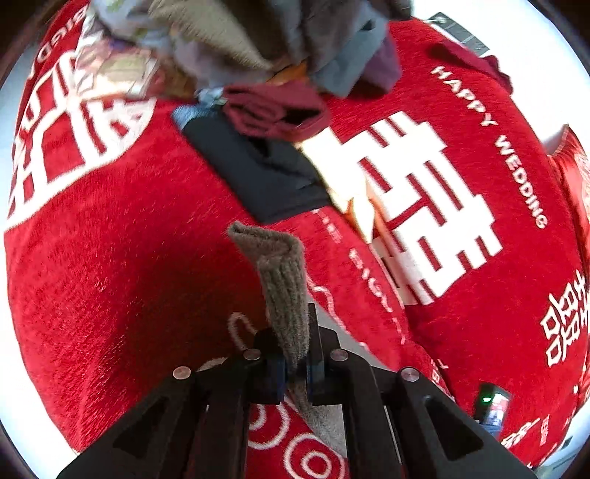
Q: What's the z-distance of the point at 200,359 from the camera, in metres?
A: 0.117
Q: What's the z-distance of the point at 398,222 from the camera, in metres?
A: 0.375
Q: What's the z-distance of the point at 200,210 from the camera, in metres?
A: 0.170
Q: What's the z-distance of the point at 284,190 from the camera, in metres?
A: 0.225
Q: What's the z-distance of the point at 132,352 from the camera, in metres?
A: 0.092
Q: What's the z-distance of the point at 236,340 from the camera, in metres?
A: 0.139
